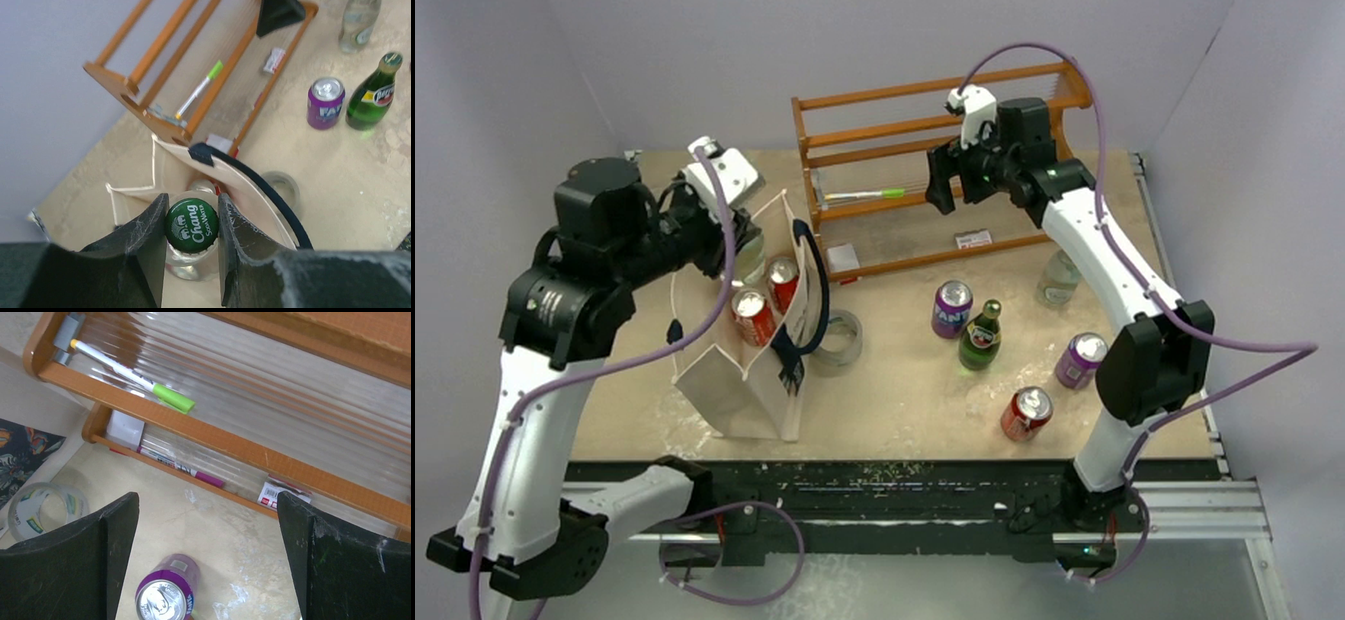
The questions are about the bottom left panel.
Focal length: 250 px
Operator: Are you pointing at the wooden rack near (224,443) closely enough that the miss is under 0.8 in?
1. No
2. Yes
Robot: 1.
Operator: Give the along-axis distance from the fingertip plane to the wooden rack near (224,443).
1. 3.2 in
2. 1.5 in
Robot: 1.
